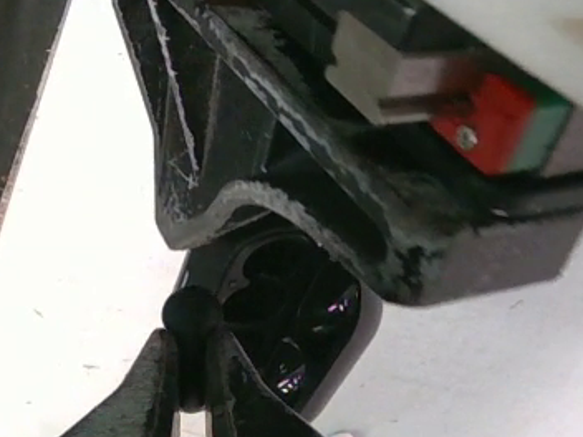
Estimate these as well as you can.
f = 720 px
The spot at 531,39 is 20.2 cm above the table.
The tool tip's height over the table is 13.7 cm.
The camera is 25.0 cm above the table.
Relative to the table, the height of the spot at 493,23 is 20.0 cm.
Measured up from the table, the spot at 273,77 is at 17.5 cm.
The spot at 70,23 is 0.0 cm above the table.
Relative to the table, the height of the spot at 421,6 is 19.6 cm.
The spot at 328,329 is 12.6 cm above the table.
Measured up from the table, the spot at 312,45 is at 17.1 cm.
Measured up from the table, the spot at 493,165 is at 20.0 cm.
